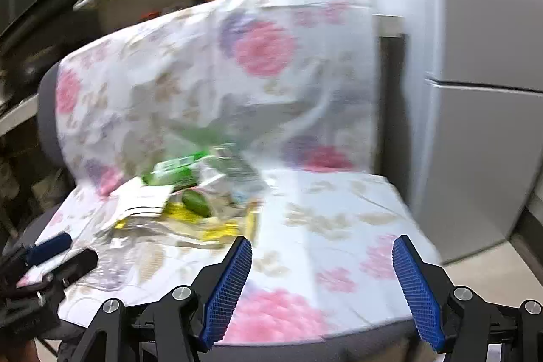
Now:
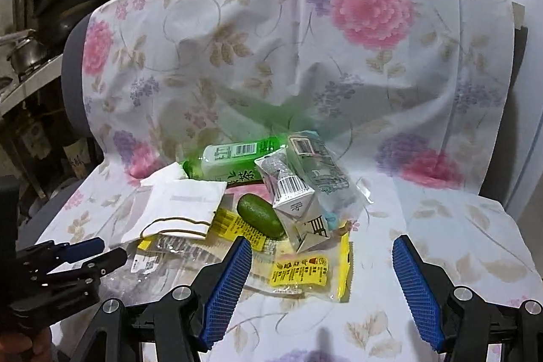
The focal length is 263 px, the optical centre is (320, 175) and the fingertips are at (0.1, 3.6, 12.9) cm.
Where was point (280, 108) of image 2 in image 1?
[207, 129]
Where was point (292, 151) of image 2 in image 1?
[215, 157]
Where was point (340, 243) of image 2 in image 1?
[249, 213]
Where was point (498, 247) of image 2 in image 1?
[373, 205]
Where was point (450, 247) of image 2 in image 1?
[331, 208]
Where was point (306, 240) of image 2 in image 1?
[225, 212]
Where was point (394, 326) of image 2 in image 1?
[285, 260]
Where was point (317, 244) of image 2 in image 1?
[233, 214]
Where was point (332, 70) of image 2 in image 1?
[239, 97]
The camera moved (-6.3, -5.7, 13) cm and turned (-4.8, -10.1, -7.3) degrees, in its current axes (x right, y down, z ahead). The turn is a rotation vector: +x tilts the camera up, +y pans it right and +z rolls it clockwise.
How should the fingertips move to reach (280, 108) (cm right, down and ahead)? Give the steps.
In image 1: (207, 129)
Lens distortion: too large to triangulate
Estimated depth ~ 35.6 cm
Right of the camera ~ -5.6 cm
Down from the camera ~ -9.3 cm
From the fingertips = (right, down, depth) - fingertips = (-5.6, -9.3, 35.6) - (0.1, 3.6, 12.9) = (-5.7, -12.9, 22.7) cm
Would closing now pinch that exact spot? no
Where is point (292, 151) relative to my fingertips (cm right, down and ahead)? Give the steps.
In image 1: (215, 157)
Lens distortion: too large to triangulate
Estimated depth ~ 31.1 cm
Right of the camera = (x - centre x) * depth / focal length = (292 - 320) * 31.1 / 263 = -3.3 cm
Down from the camera = (y - centre y) * depth / focal length = (151 - 175) * 31.1 / 263 = -2.8 cm
From the fingertips = (right, down, depth) - fingertips = (-3.3, -2.8, 31.1) - (0.1, 3.6, 12.9) = (-3.4, -6.4, 18.2) cm
Would closing now pinch that exact spot? no
